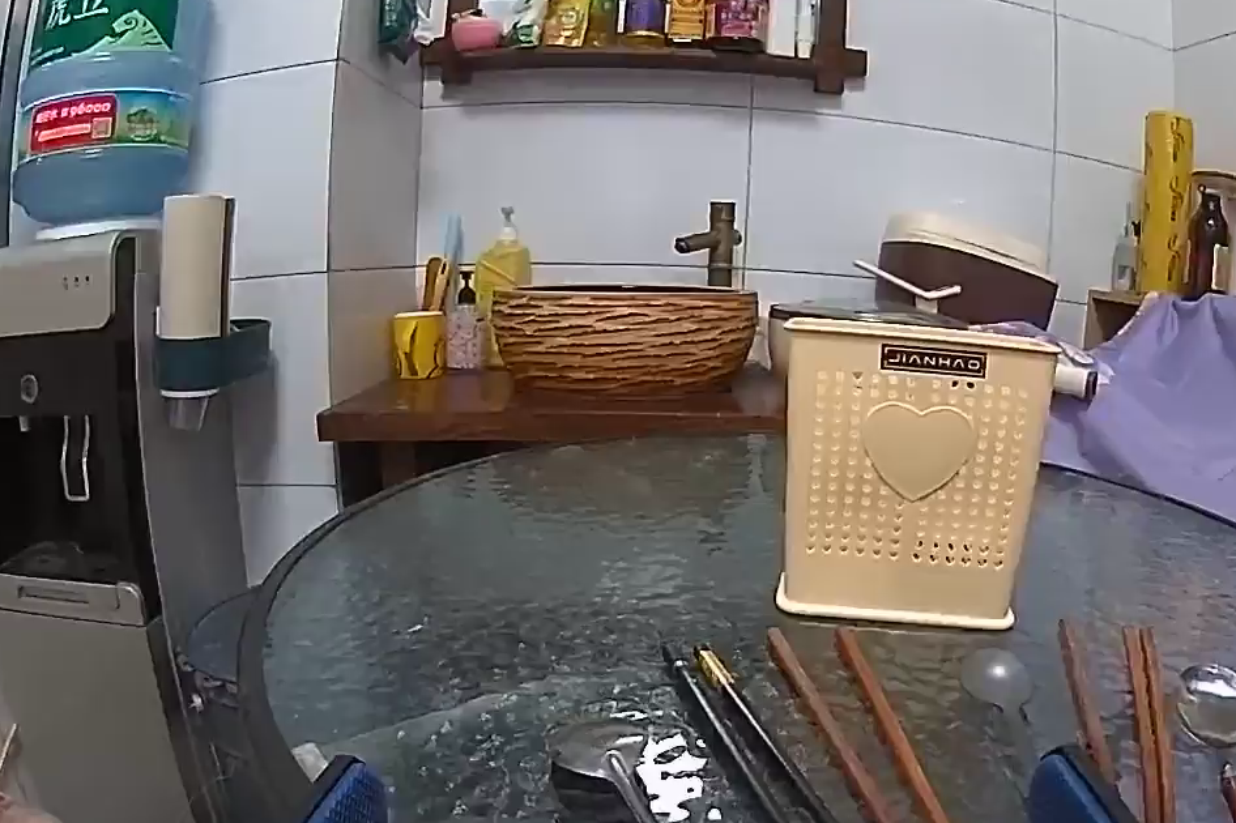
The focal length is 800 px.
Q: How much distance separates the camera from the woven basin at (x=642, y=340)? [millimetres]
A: It's 996 millimetres away.
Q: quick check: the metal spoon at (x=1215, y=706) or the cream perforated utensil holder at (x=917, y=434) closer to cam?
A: Pretty sure it's the metal spoon.
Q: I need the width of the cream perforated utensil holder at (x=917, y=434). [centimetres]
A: 13.1 centimetres wide.
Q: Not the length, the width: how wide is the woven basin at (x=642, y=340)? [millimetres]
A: Somewhere near 138 millimetres.
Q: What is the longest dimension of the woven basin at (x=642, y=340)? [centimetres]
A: It's 35.4 centimetres long.
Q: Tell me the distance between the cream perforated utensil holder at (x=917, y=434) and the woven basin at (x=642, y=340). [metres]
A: Approximately 0.657 metres.
